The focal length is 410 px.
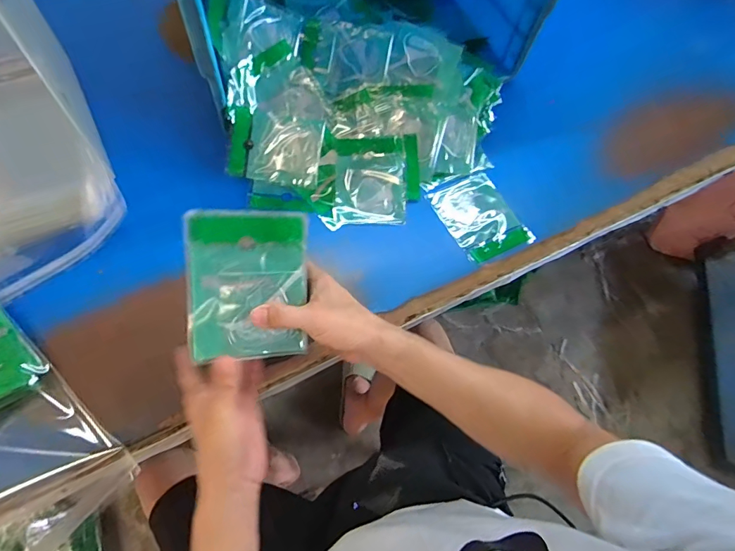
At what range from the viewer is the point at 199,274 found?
0.376m

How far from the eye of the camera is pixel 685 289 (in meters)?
1.434

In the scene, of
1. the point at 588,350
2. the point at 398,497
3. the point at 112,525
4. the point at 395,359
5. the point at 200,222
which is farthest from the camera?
the point at 588,350

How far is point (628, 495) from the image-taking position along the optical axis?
12.96 inches

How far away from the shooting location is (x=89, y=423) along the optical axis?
1.478 feet

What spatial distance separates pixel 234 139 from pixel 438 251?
34.1 centimetres

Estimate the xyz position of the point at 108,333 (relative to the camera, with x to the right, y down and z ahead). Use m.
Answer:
(-0.309, 0.067, 0.486)

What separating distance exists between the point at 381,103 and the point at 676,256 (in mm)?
1353

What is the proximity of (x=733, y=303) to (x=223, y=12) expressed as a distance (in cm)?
144.1

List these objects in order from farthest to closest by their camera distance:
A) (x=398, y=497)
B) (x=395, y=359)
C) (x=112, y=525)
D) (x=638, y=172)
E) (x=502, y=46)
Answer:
1. (x=638, y=172)
2. (x=112, y=525)
3. (x=502, y=46)
4. (x=398, y=497)
5. (x=395, y=359)

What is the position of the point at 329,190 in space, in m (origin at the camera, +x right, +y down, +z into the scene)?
(-0.058, -0.129, 0.606)

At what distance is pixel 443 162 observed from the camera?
2.077 ft

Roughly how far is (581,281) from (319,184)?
3.726ft

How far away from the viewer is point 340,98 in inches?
23.84

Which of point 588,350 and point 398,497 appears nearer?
point 398,497

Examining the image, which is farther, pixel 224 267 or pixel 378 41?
pixel 378 41

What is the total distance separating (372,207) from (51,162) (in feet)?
2.601

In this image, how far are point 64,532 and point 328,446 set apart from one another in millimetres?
779

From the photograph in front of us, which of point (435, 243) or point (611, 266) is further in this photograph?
point (611, 266)

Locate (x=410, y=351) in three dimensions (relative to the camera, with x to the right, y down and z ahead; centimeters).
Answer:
(4.2, 7.4, 41.4)

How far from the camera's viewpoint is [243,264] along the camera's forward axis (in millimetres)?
387

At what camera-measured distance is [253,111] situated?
0.592m

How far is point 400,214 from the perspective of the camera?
60.0cm
